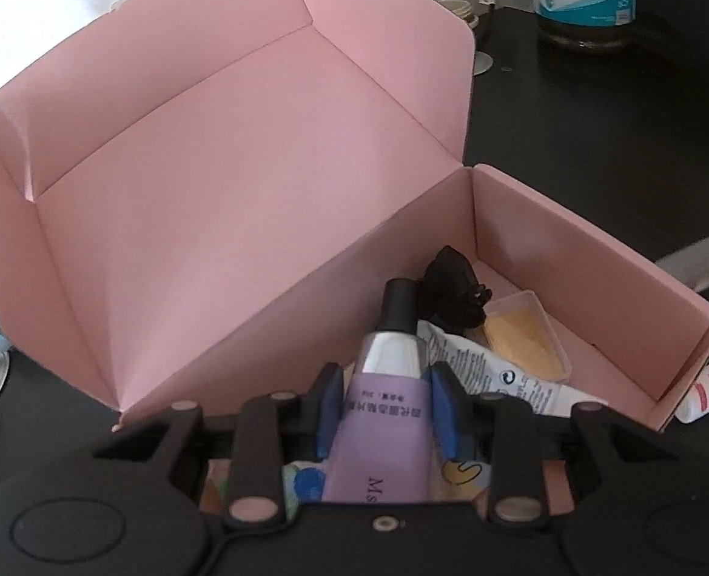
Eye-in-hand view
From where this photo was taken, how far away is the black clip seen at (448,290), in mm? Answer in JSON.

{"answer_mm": 178}

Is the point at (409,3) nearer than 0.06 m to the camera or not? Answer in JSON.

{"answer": false}

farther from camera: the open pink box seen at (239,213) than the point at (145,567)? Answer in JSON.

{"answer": true}

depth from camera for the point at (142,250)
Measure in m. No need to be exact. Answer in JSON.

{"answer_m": 0.17}

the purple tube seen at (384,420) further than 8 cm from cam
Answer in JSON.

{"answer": true}

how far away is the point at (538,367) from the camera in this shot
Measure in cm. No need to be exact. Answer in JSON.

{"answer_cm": 16}

